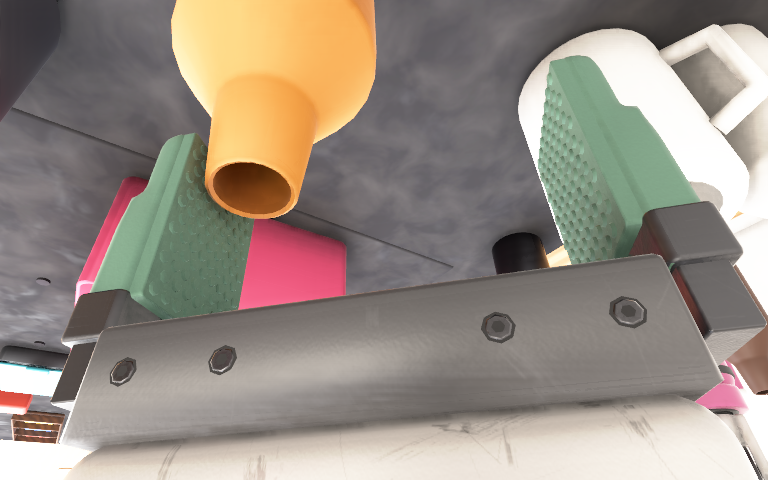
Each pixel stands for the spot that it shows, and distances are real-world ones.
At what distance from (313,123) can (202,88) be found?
3.7cm

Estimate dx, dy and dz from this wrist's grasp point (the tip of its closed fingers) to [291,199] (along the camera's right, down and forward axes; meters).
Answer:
(-0.024, 0.016, -0.009)

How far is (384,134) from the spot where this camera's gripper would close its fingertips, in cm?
23.5

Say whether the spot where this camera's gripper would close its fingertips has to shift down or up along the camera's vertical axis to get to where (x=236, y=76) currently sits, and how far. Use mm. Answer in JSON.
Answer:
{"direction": "up", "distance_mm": 19}

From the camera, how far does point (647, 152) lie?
0.273 ft

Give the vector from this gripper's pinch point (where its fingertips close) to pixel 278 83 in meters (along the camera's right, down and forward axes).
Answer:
(-0.028, -0.017, -0.007)

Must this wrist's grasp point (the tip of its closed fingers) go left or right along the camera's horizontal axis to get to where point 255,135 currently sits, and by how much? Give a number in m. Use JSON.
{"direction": "left", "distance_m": 0.031}

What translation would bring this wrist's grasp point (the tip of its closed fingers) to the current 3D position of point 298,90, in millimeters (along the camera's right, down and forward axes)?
(-23, -17, -3)

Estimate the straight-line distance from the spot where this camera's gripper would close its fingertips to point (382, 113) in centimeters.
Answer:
22.2

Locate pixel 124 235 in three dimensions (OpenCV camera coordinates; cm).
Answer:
(-6.0, -0.1, 10.0)

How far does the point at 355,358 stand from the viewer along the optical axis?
6.4cm

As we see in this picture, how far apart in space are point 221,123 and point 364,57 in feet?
0.185

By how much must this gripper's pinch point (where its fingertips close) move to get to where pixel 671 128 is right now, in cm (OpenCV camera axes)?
(15.2, -3.1, 9.6)

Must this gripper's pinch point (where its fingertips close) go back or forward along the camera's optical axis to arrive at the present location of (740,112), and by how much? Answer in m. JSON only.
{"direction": "forward", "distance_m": 0.098}

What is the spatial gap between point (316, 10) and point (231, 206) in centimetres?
6.3

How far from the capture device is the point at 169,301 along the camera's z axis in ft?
0.318

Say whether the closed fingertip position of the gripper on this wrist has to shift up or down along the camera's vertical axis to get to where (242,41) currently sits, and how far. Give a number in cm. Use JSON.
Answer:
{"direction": "up", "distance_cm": 2.9}

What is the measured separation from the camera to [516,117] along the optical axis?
1.137 ft

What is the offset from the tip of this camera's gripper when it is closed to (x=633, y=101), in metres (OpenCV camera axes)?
(0.142, -0.051, 0.113)

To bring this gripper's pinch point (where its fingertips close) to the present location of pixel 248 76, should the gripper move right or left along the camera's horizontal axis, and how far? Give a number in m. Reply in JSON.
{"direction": "left", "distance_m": 0.036}
